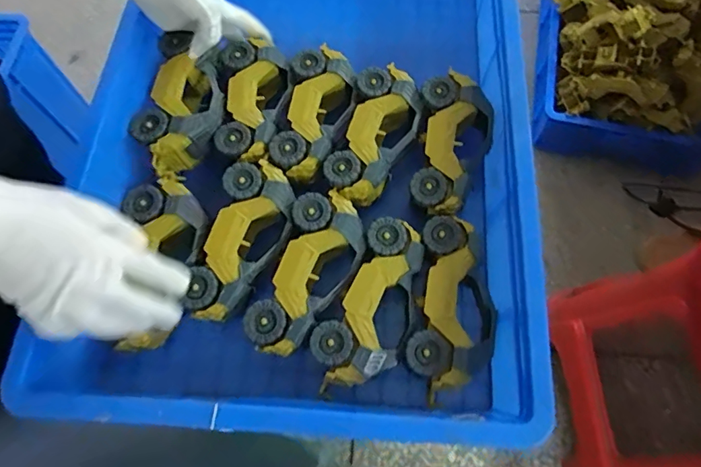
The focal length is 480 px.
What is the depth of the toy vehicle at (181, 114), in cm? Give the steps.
Endpoints: (215, 48), (169, 177)
True size ≈ 14.7 cm
Apparent size = √((215 − 169)² + (177 − 48)²) = 137 px
Depth = focal length × true size / apparent size = 480 × 14.7 / 137 = 51.5 cm
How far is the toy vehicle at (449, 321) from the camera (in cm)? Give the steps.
Endpoints: (458, 218), (431, 404)
True size ≈ 18.2 cm
Apparent size = √((458 − 431)² + (404 − 218)²) = 188 px
Depth = focal length × true size / apparent size = 480 × 18.2 / 188 = 46.5 cm
